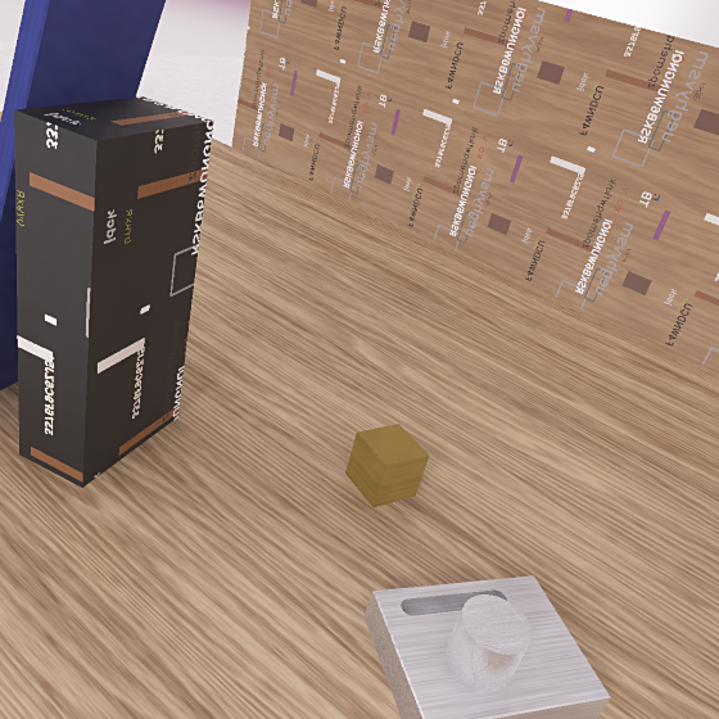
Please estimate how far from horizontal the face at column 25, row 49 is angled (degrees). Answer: 90°
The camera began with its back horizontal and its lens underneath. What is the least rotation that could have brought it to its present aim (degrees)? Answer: 61°
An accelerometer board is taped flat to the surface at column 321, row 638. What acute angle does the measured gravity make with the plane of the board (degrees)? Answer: 90°
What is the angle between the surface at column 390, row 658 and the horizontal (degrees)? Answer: 89°
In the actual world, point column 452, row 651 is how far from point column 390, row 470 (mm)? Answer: 87 millimetres
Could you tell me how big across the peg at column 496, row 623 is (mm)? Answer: 23 millimetres
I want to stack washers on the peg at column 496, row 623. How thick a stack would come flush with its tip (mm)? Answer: 18 millimetres
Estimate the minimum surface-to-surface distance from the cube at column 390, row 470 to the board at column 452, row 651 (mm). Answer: 54 millimetres
